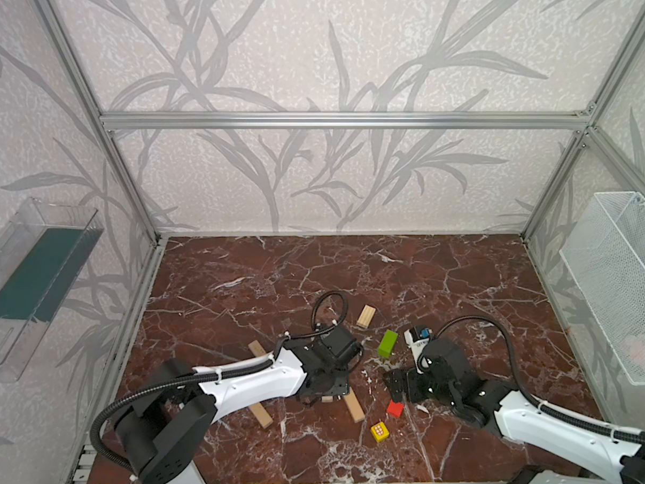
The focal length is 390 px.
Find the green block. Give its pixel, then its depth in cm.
(387, 342), 97.9 cm
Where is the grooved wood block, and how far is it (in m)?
(368, 312), 1.041 m
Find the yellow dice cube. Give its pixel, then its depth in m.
(380, 431), 0.839 m
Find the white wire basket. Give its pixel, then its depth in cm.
(643, 318), 80.8 cm
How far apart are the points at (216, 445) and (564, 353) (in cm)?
86.0
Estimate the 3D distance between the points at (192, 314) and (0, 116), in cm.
57.4
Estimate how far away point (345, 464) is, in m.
0.817
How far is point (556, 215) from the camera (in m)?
1.156
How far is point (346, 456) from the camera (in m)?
0.827
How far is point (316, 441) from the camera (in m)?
0.849
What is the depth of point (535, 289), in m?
1.111
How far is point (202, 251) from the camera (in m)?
1.211
